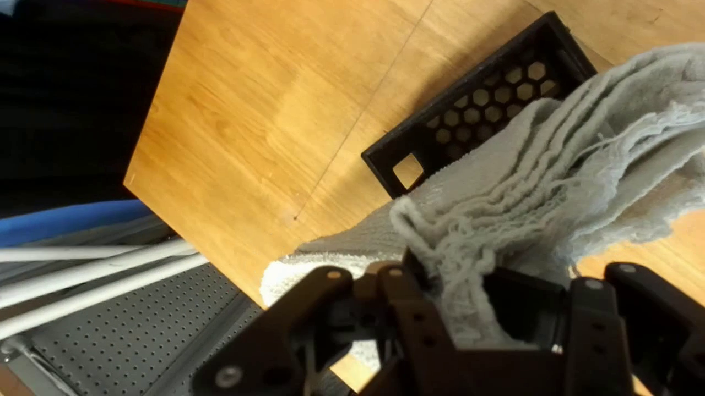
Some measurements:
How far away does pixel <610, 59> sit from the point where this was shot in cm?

31.2 centimetres

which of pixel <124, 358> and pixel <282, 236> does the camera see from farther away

pixel <124, 358>

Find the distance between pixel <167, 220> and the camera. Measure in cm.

56.6 centimetres

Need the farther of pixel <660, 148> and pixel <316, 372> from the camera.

pixel <660, 148>

